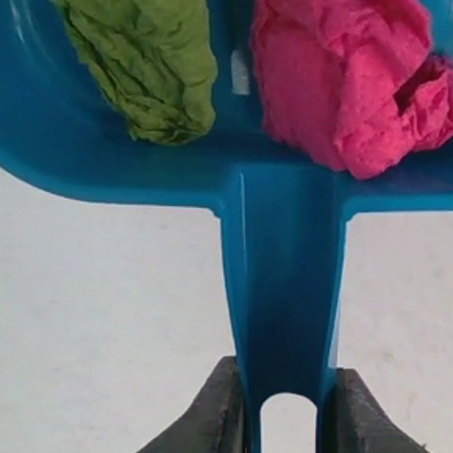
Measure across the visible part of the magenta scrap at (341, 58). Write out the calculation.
True size ≈ 3.0 cm
Edge pixels: (264, 109), (422, 6)
Size in the image = sqrt((422 - 264)^2 + (109 - 6)^2) = 189 px
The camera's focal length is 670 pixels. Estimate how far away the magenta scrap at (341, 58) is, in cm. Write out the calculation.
Distance from the camera = focal length * true size / size in the image = 670 * 3.0 / 189 = 10.6 cm
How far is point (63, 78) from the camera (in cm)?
12.1
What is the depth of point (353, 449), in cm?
9.5
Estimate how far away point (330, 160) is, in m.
0.112
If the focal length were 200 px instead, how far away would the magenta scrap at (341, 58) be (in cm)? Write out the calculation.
Distance from the camera = focal length * true size / size in the image = 200 * 3.0 / 189 = 3.2 cm
